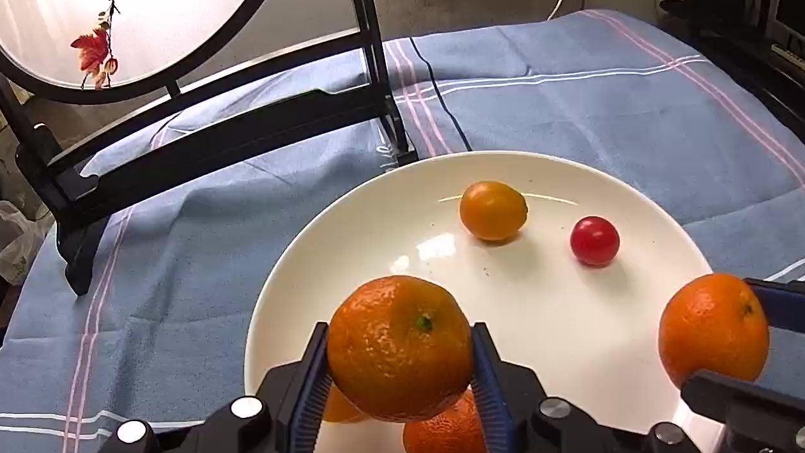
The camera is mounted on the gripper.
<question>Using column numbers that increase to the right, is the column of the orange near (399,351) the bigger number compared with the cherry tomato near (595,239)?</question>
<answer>no</answer>
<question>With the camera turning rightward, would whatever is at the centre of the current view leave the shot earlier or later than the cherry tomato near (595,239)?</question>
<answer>earlier</answer>
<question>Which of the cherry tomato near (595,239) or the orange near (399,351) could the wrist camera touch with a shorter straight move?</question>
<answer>the orange</answer>
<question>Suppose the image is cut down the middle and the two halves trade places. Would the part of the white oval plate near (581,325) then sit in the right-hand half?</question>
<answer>no</answer>
